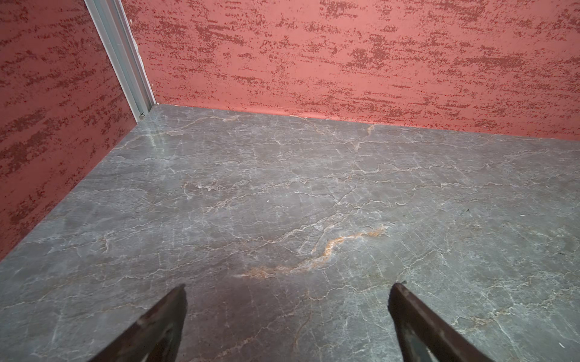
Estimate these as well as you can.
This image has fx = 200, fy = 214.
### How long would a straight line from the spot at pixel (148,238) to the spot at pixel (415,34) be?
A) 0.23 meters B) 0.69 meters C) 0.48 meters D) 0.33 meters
C

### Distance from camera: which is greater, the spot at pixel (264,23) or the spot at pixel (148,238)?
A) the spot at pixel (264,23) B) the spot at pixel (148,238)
A

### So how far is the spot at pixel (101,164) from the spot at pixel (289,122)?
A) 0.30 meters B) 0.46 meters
A

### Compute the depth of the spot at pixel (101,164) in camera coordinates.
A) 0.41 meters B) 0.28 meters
B

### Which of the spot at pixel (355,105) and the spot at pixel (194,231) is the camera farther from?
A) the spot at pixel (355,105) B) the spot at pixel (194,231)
A

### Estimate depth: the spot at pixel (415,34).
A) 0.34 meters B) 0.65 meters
A

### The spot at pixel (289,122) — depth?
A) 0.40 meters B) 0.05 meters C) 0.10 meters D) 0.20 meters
A

